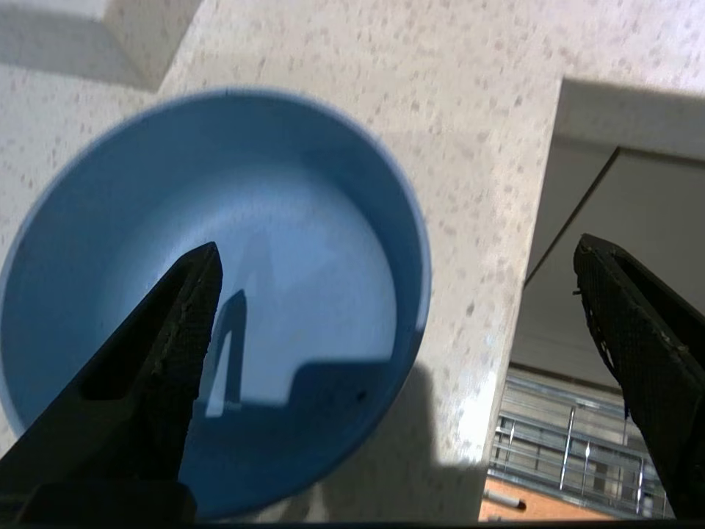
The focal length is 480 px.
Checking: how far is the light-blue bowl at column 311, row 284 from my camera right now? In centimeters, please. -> 18.9 centimeters
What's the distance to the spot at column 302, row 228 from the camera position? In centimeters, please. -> 19.3 centimeters
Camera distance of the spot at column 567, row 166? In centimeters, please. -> 28.0 centimeters
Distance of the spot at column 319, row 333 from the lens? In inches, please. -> 7.2 inches
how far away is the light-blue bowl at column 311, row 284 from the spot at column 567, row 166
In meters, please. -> 0.182 meters
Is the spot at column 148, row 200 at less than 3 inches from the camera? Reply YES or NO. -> NO
